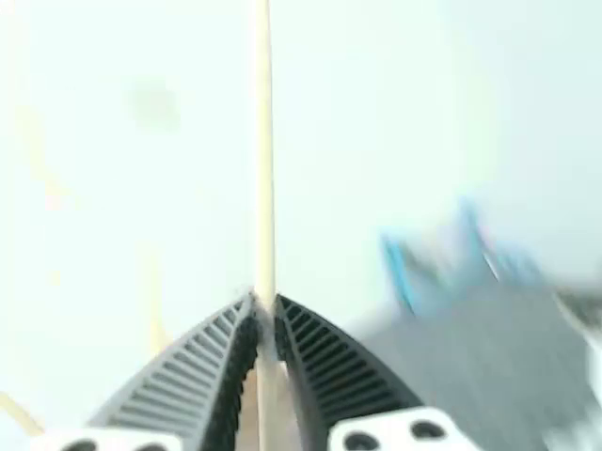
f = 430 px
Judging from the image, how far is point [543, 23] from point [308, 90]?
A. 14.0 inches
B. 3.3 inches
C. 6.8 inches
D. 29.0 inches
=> A
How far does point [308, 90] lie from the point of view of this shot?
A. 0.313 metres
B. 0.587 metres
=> B
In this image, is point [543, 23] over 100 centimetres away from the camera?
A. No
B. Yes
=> A
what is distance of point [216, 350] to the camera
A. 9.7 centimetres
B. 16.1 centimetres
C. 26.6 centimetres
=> A
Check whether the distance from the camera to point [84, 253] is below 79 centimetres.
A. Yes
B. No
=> A
